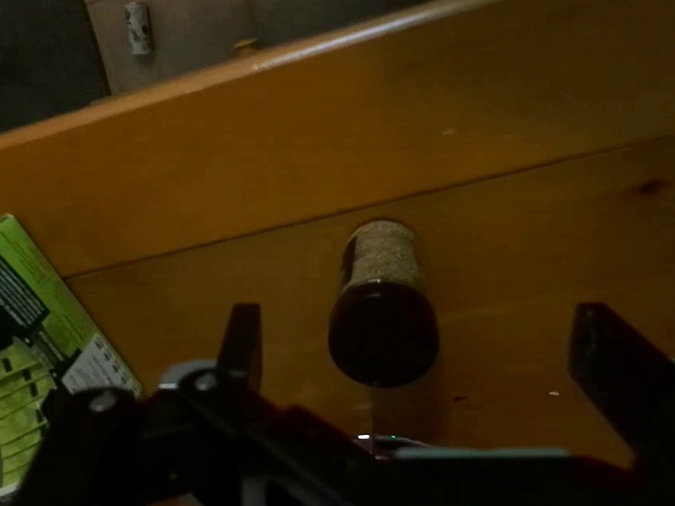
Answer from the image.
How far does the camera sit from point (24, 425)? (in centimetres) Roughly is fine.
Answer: 32
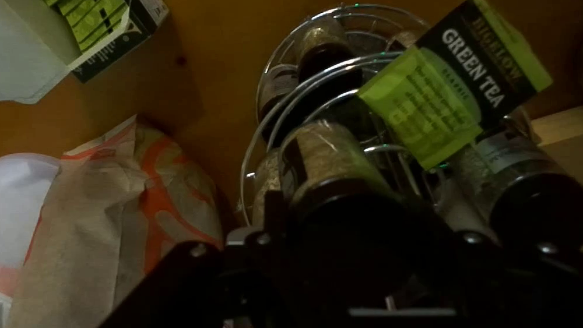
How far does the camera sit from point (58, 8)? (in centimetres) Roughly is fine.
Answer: 34
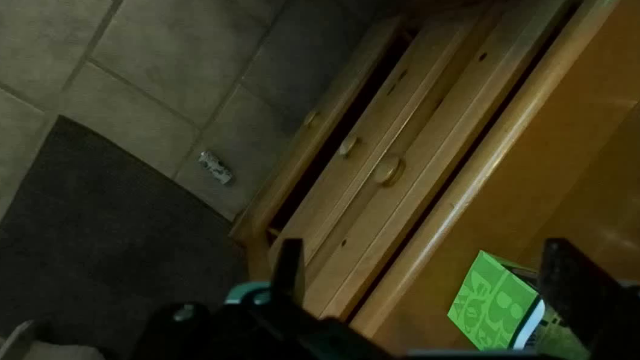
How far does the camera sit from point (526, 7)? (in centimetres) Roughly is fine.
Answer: 50
